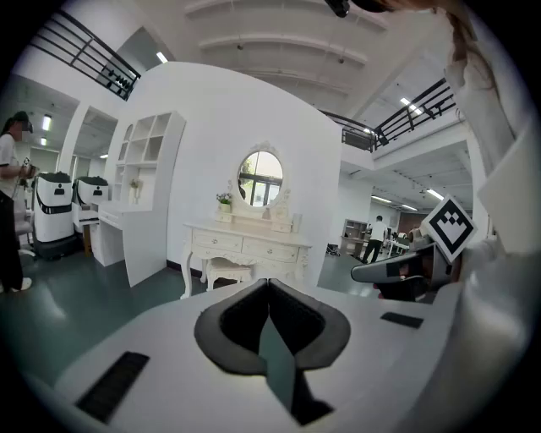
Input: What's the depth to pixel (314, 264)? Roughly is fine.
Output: roughly 4 ft
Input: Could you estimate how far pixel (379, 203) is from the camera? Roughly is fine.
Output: roughly 13 ft
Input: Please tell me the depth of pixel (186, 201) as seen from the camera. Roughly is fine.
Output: roughly 4 ft
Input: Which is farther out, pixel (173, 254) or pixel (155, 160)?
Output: pixel (173, 254)
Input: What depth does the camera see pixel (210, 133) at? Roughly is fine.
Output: roughly 4 ft
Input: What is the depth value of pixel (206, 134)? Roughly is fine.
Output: roughly 4 ft
